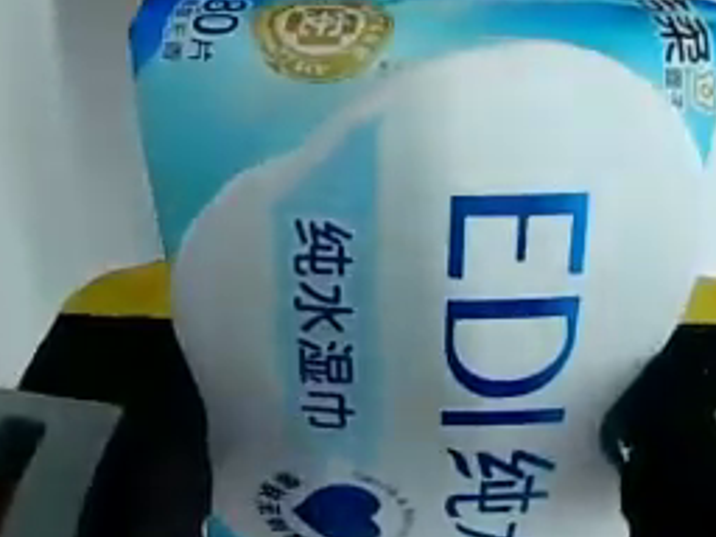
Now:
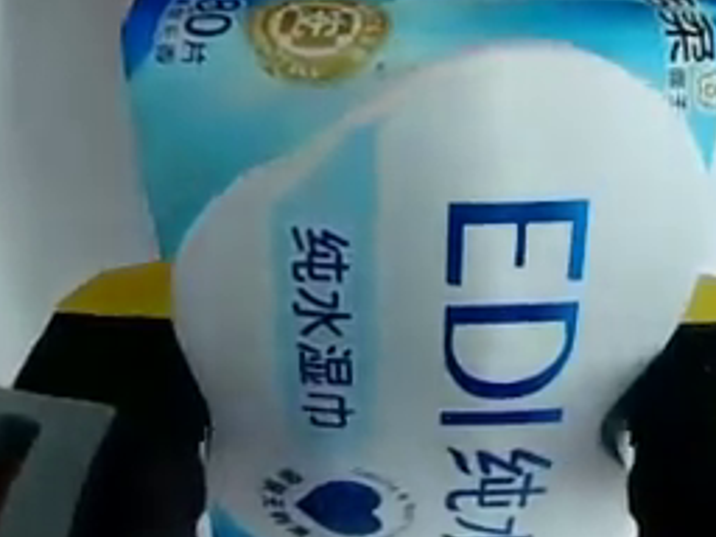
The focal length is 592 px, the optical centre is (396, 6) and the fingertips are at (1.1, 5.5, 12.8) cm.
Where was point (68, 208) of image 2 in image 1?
[100, 220]
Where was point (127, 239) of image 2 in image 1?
[149, 240]
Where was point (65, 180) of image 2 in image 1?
[99, 196]
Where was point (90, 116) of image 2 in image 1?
[124, 140]
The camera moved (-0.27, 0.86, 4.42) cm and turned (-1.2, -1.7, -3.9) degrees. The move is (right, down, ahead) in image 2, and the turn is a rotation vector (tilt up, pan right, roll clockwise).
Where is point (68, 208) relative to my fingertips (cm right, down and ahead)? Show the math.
Match in image 1: (100, 220)
Lens distortion: too large to triangulate
Depth ≈ 13.7 cm
Right of the camera ≈ -9.0 cm
Down from the camera ≈ 5.5 cm
Offset = (right, down, depth) - fingertips = (-9.0, 5.5, 13.7) - (1.1, 5.5, 12.8) = (-10.1, 0.0, 0.9) cm
Would closing now pinch that exact spot? no
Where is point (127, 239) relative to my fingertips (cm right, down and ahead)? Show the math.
Match in image 1: (149, 240)
Lens distortion: too large to triangulate
Depth ≈ 13.8 cm
Right of the camera ≈ -7.2 cm
Down from the camera ≈ 6.3 cm
Offset = (right, down, depth) - fingertips = (-7.2, 6.3, 13.8) - (1.1, 5.5, 12.8) = (-8.3, 0.8, 1.0) cm
Would closing now pinch that exact spot? no
